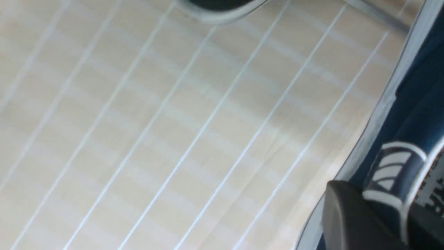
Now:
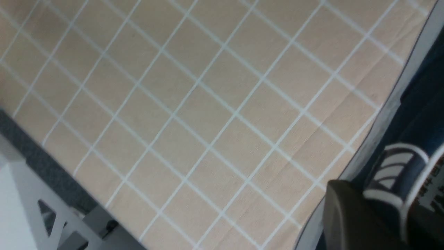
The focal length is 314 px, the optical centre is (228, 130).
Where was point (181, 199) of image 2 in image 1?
out of view
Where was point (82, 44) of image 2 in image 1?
out of view
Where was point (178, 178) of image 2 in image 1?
out of view
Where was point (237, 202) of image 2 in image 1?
out of view
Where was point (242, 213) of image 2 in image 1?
out of view
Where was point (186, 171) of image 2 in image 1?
out of view
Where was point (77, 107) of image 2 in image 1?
out of view
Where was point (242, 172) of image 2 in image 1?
out of view
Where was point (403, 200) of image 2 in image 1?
on the gripper
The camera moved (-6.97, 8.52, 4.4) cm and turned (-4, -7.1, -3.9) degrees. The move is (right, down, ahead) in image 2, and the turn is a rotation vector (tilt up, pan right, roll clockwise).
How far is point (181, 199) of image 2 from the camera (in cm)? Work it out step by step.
Match in image 1: out of view, so can't triangulate
Depth by eye: about 30.9 cm
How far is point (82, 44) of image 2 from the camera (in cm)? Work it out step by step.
Match in image 1: out of view, so can't triangulate
Depth by eye: about 32.7 cm
